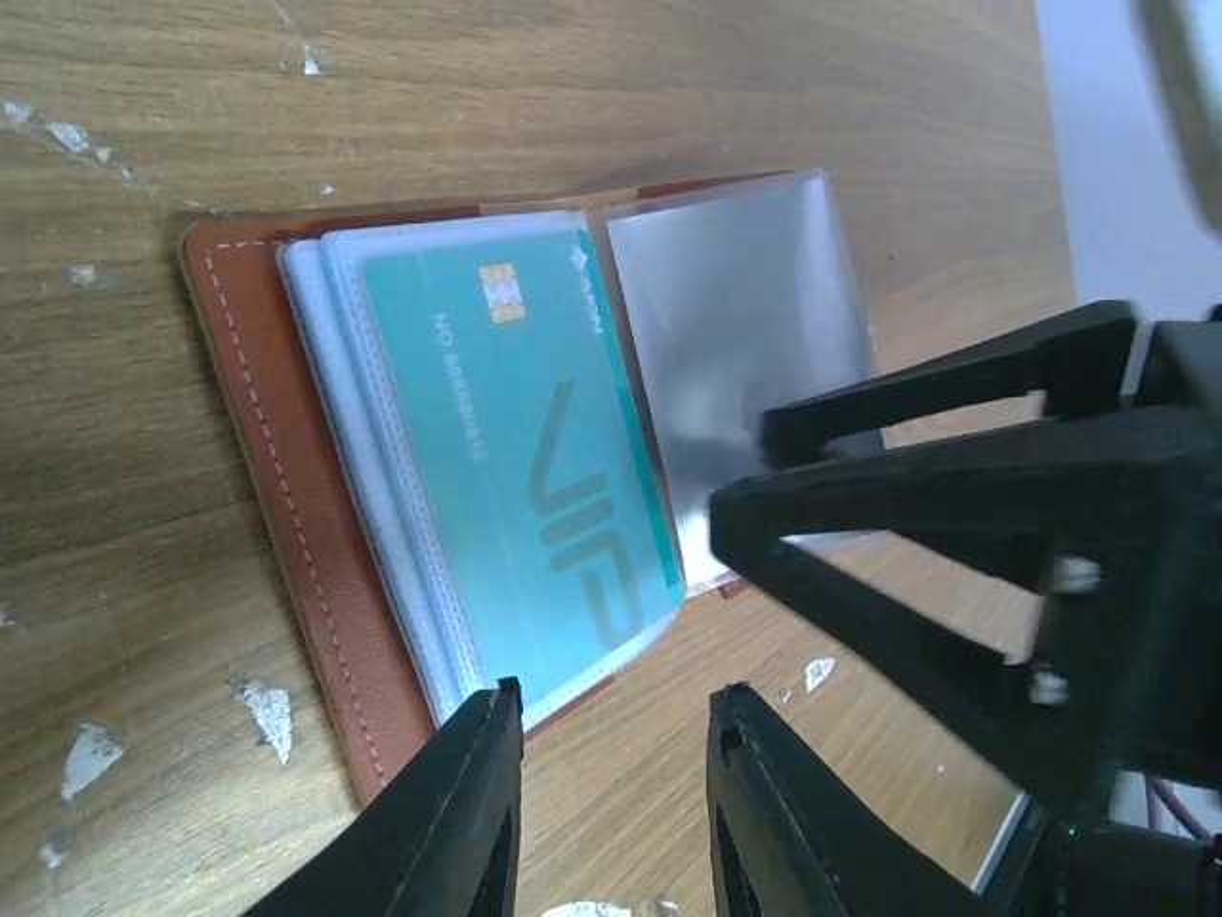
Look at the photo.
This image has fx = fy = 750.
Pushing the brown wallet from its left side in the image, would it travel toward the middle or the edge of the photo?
the middle
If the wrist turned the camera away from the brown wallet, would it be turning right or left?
right
